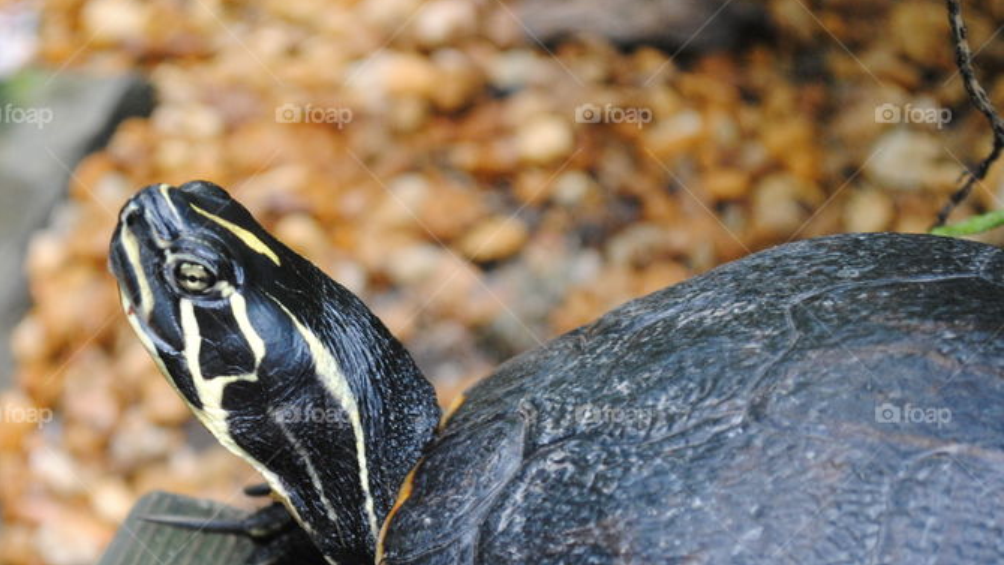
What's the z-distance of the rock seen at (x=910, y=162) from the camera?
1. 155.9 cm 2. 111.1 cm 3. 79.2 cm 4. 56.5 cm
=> 3
